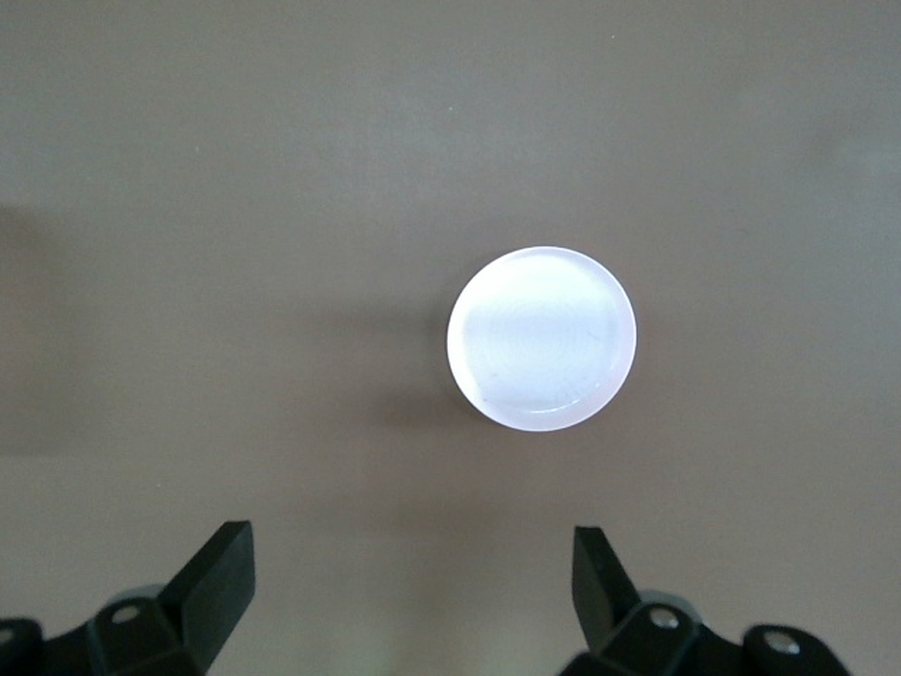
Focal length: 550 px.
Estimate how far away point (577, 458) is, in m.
0.58
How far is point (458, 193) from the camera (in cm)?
52.1
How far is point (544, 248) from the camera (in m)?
0.52
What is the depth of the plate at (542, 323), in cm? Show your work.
Actual size ≈ 18.5 cm
Opposite edges: (448, 338), (635, 338)
Size in pixels = 635 − 448 = 187 px
Distance from the camera = focal length × actual size / size in pixels = 550 × 18.5 / 187 = 54.4 cm
